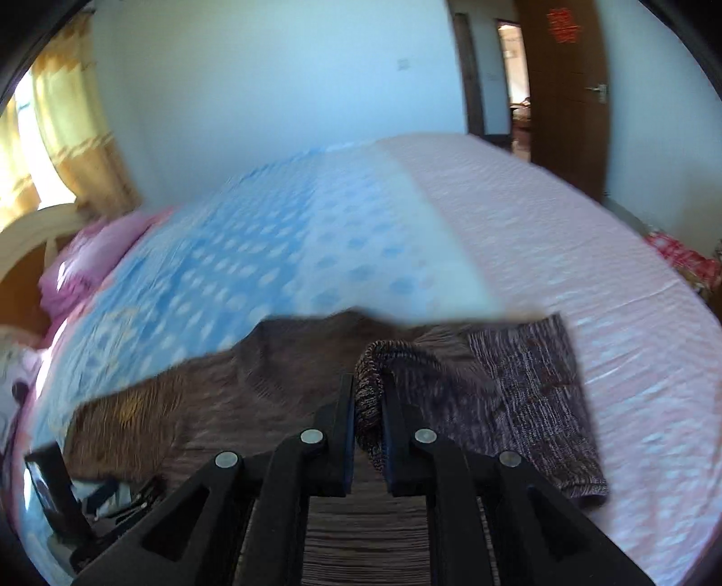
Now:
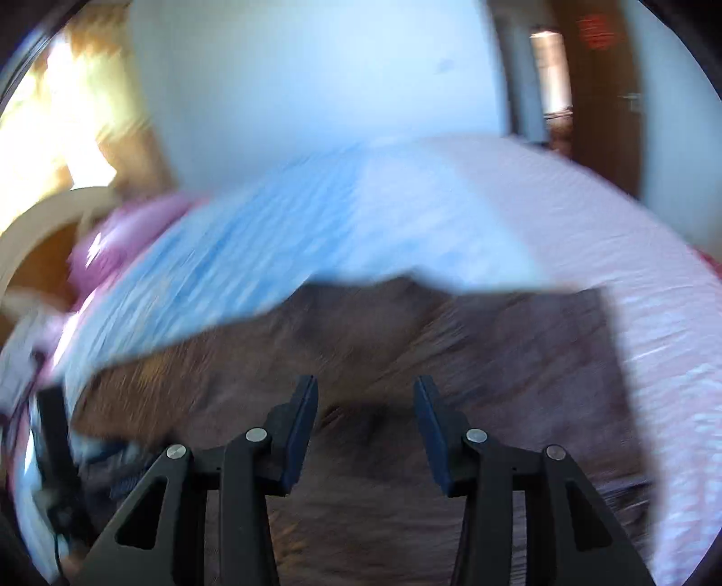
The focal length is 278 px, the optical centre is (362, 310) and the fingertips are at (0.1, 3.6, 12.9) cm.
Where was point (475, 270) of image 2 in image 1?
[424, 299]
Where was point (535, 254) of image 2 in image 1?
[486, 277]
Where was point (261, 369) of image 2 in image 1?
[228, 408]
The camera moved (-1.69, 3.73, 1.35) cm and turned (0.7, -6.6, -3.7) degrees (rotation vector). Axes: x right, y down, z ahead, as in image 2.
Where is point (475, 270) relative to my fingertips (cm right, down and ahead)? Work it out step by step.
Same point in image 1: (424, 299)
Lens distortion: too large to triangulate
Depth ≈ 26.5 cm
Right of the camera ≈ 11.5 cm
Down from the camera ≈ -4.1 cm
From the fingertips = (right, down, depth) − fingertips = (11.5, -4.1, 26.5) − (0.1, 3.6, 12.9) = (11.4, -7.7, 13.6) cm
Is that point where the fingertips would close? no
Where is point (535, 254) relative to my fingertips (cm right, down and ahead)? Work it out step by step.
Same point in image 1: (486, 277)
Lens distortion: too large to triangulate
Depth ≈ 26.2 cm
Right of the camera ≈ 19.3 cm
Down from the camera ≈ -6.2 cm
From the fingertips = (right, down, depth) − fingertips = (19.3, -6.2, 26.2) − (0.1, 3.6, 12.9) = (19.2, -9.8, 13.3) cm
Is that point where the fingertips would close? no
